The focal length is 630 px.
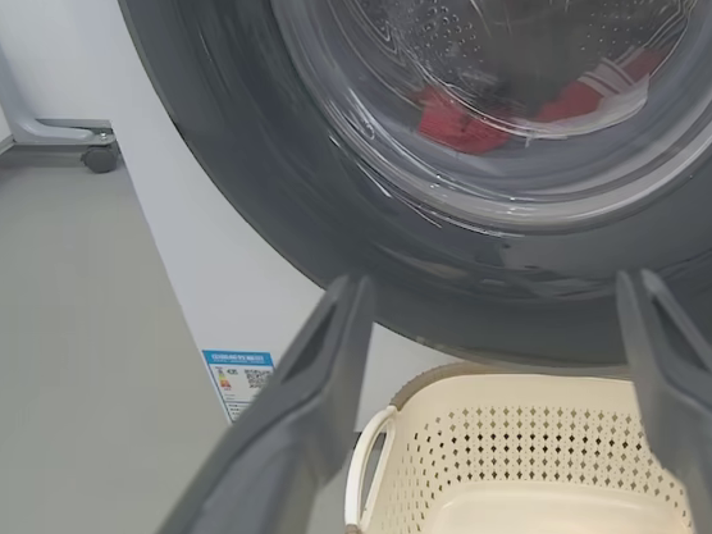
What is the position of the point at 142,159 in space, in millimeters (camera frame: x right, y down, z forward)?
(-153, -80, 497)

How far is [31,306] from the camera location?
942 millimetres

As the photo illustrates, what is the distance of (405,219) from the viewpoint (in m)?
0.44

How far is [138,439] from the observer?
72.1 centimetres

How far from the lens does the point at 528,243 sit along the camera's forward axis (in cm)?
42.1

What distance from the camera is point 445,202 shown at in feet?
1.44

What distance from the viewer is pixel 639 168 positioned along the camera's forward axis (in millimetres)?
409

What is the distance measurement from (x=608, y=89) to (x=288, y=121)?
22.5 centimetres

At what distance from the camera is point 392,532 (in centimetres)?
49.0

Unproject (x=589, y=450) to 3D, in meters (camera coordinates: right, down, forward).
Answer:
(0.209, 0.167, 0.548)

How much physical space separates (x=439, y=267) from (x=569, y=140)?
0.14m

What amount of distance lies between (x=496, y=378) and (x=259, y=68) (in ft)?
1.00

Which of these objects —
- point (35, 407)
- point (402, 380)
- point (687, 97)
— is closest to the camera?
point (687, 97)

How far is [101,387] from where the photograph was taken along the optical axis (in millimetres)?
792

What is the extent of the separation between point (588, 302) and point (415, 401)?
0.560ft

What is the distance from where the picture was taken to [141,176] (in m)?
0.51

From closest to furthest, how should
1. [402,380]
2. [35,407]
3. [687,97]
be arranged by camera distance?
[687,97], [402,380], [35,407]

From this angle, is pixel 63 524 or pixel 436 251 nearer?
pixel 436 251

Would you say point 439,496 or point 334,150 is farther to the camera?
point 439,496

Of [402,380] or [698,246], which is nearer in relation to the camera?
[698,246]

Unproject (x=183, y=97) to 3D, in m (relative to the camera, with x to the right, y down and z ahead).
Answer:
(-0.108, -0.108, 0.425)

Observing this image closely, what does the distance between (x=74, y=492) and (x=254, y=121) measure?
0.44m
